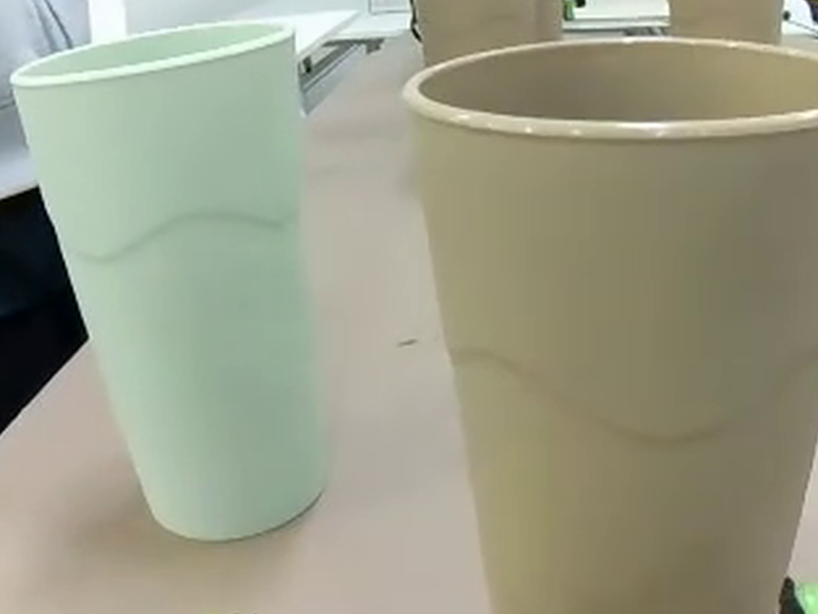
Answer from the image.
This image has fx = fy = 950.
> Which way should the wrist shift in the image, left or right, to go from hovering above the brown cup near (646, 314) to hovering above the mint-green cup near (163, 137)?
left
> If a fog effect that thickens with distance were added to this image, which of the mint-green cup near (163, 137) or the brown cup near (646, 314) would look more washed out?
the mint-green cup
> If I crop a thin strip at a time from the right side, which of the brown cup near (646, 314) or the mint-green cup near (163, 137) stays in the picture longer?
the mint-green cup
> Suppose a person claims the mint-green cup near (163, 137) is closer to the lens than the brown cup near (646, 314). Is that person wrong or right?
wrong
